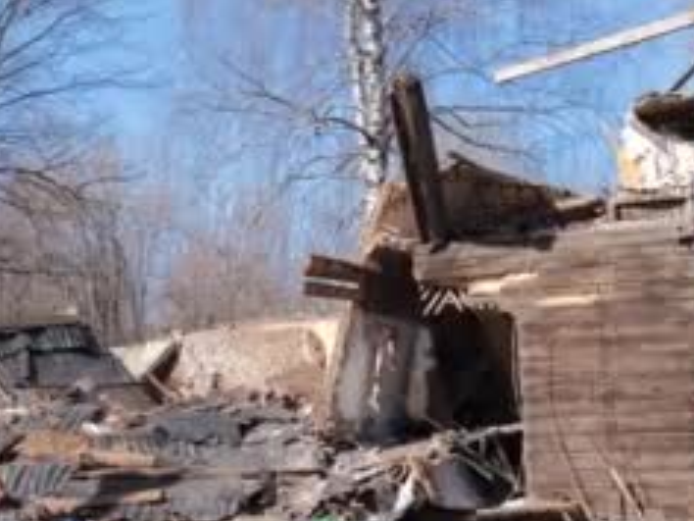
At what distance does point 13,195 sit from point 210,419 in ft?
58.0

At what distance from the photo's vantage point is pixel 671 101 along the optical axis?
16079 mm

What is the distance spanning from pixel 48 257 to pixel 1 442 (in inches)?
871

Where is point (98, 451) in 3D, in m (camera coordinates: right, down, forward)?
(-2.57, 1.97, 16.46)

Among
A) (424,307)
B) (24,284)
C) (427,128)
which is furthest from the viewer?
(24,284)

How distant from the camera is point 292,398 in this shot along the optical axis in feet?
70.9

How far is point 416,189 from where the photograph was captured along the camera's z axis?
1434cm

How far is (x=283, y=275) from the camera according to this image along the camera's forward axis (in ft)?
148

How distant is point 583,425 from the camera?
1397cm

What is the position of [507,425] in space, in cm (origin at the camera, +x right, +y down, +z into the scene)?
(168, 172, 1665)

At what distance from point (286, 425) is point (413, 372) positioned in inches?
95.1

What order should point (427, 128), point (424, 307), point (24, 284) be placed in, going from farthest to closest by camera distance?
1. point (24, 284)
2. point (424, 307)
3. point (427, 128)

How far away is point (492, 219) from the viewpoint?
584 inches

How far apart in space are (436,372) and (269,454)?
2.14m

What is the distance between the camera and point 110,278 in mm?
44814

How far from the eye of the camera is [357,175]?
27.7 m

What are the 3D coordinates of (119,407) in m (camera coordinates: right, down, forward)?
(-2.95, 1.89, 20.56)

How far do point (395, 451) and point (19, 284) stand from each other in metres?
31.0

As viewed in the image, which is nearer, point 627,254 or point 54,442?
point 627,254

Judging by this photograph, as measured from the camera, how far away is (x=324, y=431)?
53.2ft

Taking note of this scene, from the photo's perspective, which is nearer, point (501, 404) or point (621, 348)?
point (621, 348)

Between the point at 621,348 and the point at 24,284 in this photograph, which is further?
the point at 24,284

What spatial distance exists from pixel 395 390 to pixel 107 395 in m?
6.28
